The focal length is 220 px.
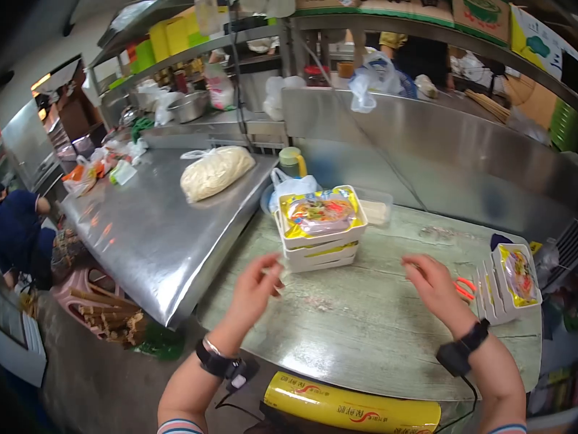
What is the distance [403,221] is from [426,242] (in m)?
0.098

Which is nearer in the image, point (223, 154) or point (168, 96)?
point (223, 154)

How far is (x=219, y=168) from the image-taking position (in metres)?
0.605

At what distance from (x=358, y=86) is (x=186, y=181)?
0.538 m

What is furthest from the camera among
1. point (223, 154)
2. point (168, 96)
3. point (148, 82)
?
point (148, 82)

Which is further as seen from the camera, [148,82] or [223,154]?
[148,82]

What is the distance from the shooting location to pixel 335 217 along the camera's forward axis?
0.418 meters

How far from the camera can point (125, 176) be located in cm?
81.7

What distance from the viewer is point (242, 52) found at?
108.6 cm

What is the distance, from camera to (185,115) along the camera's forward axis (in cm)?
77.0

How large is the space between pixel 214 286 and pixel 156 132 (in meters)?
0.967

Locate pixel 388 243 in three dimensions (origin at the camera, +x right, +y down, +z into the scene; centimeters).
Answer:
(27.2, 7.3, 56.9)

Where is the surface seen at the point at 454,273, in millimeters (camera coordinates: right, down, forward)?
(441, 152, 462)

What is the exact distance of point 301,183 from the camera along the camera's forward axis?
57.3cm

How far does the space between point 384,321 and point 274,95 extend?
620mm

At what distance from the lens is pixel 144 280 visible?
0.439m

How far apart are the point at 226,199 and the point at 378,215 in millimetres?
453

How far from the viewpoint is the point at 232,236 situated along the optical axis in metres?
0.559

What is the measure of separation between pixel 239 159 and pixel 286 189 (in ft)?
0.604

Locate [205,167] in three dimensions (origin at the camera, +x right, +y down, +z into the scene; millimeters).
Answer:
(-246, -143, 610)

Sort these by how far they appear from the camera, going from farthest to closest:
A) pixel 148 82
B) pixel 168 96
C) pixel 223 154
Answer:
pixel 148 82 → pixel 168 96 → pixel 223 154

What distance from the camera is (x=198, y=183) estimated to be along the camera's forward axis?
1.952 feet
